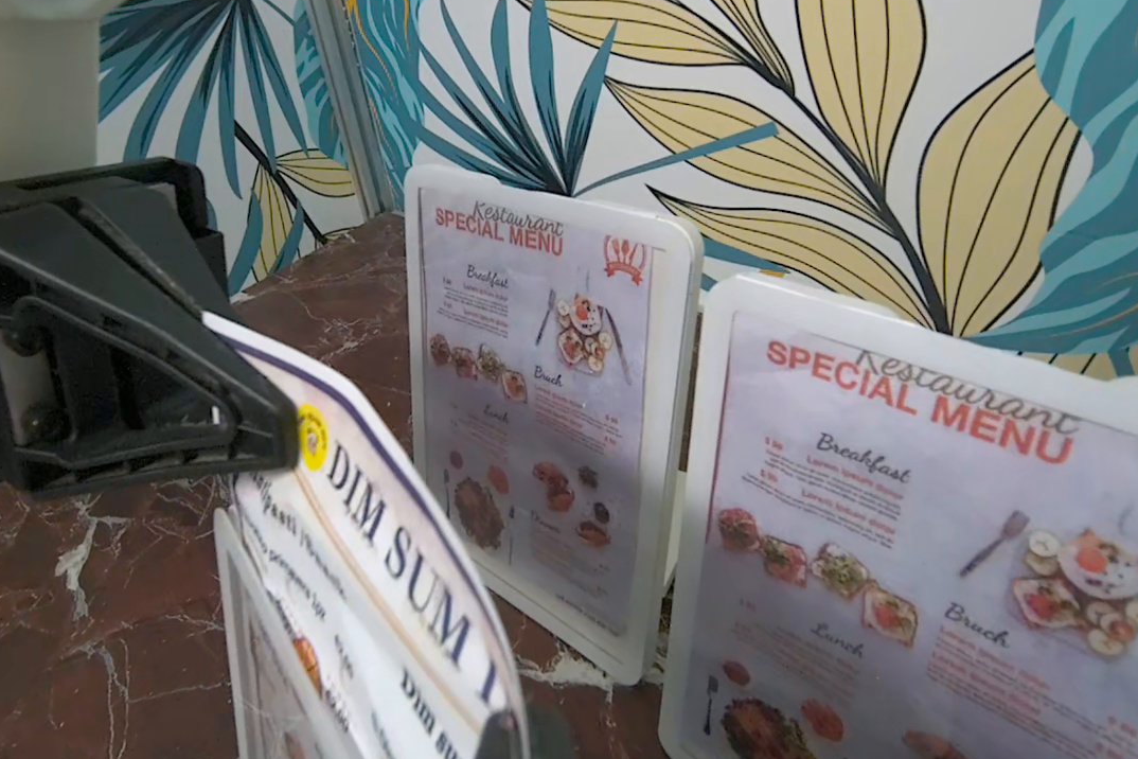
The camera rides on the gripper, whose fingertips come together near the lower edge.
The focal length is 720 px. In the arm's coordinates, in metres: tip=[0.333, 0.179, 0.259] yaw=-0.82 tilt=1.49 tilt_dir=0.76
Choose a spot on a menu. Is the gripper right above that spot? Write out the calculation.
Menu: pixel (553, 288)
Spot straight below the gripper: below the picture
Error right in the picture ≈ 0.007 m
Error up in the picture ≈ 0.234 m
Picture right, in the arm's axes = (cos(yaw), sin(yaw)) = (cos(-0.82), sin(-0.82)) = (0.682, -0.731)
Picture up, in the arm's axes = (-sin(yaw), cos(yaw)) = (0.731, 0.682)
Move = error right × picture right + error up × picture up = 0.007 × (0.682, -0.731) + 0.234 × (0.731, 0.682) = (0.176, 0.154) m
Target = tip + move = (0.333, 0.179) + (0.176, 0.154) = (0.509, 0.333) m
Distance to move = √(0.176² + 0.154²) = 0.234 m
Lined up (within 0.02 m)? 0.234 ≥ 0.02, so no
